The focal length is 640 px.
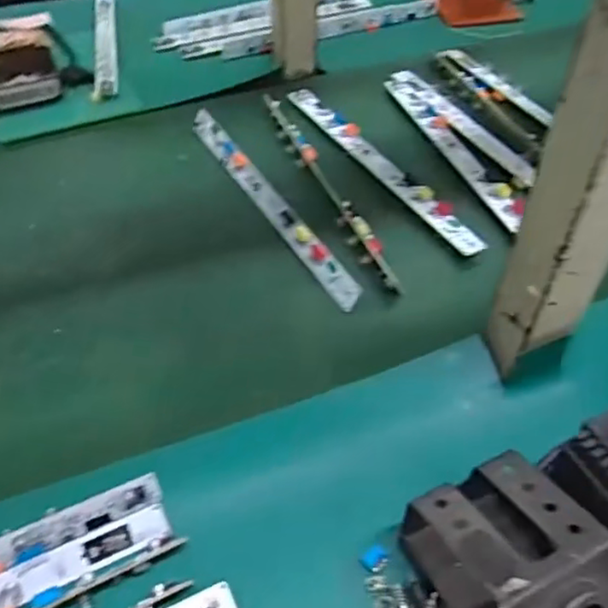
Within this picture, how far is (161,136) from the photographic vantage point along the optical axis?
64.3 cm

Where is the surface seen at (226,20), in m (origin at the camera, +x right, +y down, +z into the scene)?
(-0.096, -0.353, 0.798)

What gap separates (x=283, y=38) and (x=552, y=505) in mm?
562

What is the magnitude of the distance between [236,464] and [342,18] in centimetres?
61.7

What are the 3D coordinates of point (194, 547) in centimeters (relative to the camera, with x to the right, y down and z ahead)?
(-6.1, 13.5, 35.5)

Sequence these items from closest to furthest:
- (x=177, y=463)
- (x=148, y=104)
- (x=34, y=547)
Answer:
(x=34, y=547), (x=177, y=463), (x=148, y=104)

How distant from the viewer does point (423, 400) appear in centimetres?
42.4

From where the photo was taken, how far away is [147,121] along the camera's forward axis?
66.0 cm

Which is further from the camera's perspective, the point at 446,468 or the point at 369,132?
the point at 369,132

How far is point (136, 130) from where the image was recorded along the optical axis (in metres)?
0.651

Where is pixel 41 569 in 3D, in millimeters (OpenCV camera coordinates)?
(-141, 142, 344)

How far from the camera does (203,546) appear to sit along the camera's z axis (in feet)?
1.168

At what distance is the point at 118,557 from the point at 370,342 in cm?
21.5

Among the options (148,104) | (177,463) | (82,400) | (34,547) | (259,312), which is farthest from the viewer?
(148,104)

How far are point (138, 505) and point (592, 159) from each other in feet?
0.993

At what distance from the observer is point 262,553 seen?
35.7cm

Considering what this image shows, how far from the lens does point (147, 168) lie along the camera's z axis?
1.995 ft

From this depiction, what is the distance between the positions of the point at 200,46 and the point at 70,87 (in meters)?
0.168

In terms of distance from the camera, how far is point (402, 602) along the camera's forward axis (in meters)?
0.338

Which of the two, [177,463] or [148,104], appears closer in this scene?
[177,463]

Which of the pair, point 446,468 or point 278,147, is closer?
point 446,468

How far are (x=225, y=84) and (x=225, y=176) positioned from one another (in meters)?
0.171

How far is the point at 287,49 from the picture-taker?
27.38 inches
